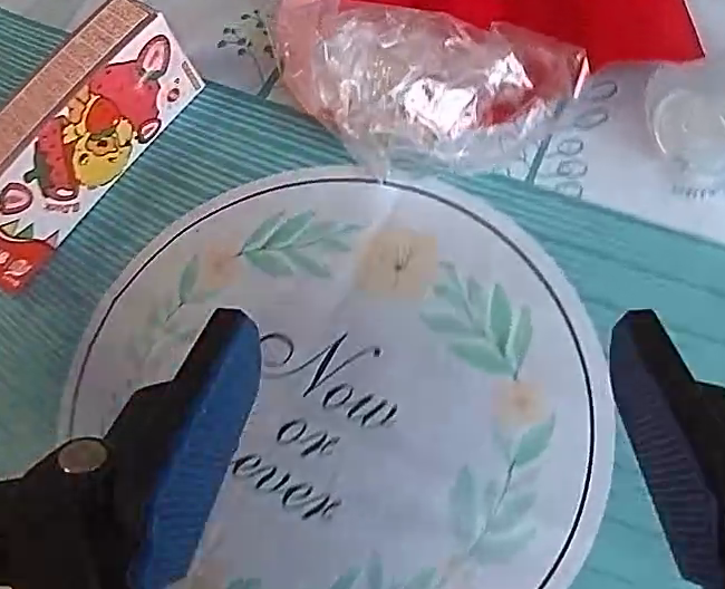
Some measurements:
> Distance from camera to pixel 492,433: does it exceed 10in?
Nope
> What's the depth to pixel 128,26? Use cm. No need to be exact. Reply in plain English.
Looking through the camera, pixel 128,26 is about 27cm away.
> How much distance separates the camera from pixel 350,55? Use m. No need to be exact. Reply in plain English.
The estimated depth of pixel 350,55 from the camera is 0.23m.
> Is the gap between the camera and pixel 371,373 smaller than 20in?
Yep
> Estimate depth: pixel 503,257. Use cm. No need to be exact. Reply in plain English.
The depth of pixel 503,257 is 24cm.
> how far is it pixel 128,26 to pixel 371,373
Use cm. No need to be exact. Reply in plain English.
The actual distance between pixel 128,26 and pixel 371,373 is close to 17cm.
